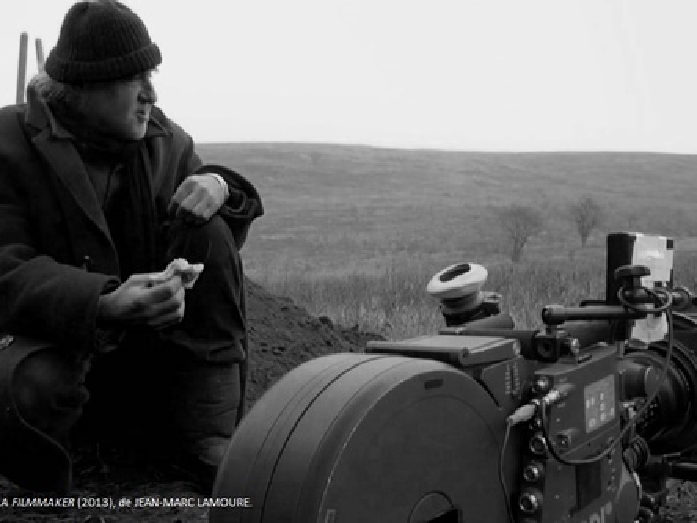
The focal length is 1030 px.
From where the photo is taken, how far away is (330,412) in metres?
1.73

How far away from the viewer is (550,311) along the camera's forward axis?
2.23 meters

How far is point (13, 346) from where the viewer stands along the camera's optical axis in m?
2.70

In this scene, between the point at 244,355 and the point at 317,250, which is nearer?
the point at 244,355

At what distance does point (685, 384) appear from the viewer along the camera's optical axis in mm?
3218

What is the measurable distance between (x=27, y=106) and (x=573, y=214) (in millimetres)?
22211

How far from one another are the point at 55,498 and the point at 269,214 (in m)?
24.0

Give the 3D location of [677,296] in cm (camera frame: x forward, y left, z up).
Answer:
(259, -82, -9)

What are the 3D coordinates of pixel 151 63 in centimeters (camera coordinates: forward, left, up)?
(288, 55, 55)

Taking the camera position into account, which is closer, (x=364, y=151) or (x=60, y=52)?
(x=60, y=52)

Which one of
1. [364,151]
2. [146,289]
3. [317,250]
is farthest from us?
[364,151]

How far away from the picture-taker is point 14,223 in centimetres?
278

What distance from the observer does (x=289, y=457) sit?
67.7 inches

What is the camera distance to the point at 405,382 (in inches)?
71.0

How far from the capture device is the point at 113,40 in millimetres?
2815

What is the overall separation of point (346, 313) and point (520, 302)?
163 centimetres

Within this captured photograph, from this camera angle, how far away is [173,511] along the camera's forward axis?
2928 millimetres

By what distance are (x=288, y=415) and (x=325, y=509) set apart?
0.19 meters

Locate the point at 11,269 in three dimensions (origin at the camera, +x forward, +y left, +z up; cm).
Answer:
(269, 88, -2)

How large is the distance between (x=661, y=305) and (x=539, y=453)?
516mm

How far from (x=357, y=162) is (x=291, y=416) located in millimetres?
36147

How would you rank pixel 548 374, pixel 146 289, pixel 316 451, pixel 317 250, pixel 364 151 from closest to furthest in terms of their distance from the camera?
pixel 316 451 → pixel 548 374 → pixel 146 289 → pixel 317 250 → pixel 364 151

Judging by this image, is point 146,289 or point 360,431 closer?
point 360,431
